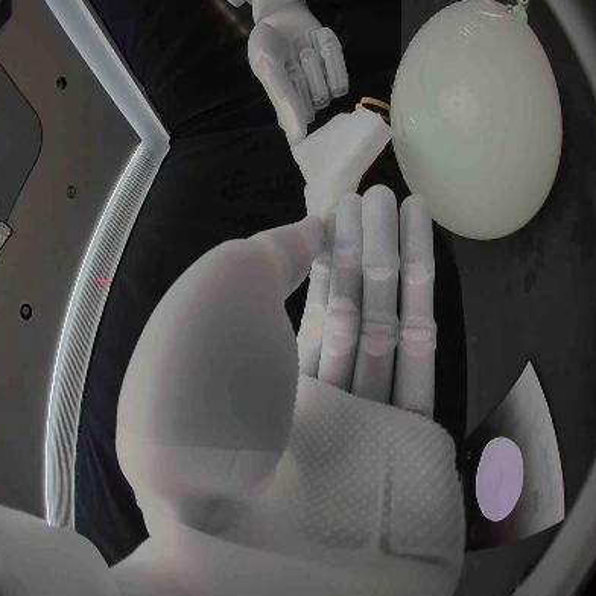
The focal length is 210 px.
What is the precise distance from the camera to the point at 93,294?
0.95 m

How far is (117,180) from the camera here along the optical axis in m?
1.01

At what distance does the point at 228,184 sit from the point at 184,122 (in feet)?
2.78

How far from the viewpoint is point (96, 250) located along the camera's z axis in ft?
3.10

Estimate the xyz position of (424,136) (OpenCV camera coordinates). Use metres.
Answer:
(0.090, -0.086, 0.110)

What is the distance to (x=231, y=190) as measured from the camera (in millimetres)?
962

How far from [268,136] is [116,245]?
1.23m

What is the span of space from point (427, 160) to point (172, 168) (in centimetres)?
169.1

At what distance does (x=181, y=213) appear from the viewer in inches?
40.76

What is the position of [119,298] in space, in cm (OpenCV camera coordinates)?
(-113.8, 2.6, 100.5)

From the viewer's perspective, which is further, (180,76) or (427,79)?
(180,76)

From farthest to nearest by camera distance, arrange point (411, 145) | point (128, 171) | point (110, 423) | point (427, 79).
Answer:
point (128, 171) → point (110, 423) → point (411, 145) → point (427, 79)

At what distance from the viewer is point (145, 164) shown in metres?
1.19

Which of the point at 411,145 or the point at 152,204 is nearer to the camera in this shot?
the point at 411,145

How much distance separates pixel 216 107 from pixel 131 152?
72.4 cm

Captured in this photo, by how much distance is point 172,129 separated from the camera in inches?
51.29

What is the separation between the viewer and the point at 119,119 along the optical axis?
880mm

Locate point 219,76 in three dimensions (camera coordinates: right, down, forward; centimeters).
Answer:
(-44.7, -107.0, 89.2)

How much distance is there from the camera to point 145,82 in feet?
3.02

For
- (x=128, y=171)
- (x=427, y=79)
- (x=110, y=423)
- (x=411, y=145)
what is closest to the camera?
(x=427, y=79)

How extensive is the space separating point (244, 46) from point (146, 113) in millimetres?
972

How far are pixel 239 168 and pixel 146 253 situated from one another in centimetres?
71.7
